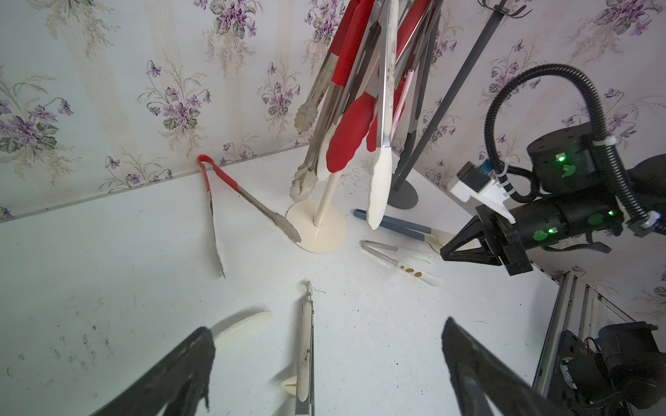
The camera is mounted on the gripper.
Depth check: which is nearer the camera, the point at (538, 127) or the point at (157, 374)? The point at (157, 374).
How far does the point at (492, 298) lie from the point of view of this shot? 51.0 cm.
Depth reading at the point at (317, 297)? 40.9 cm.
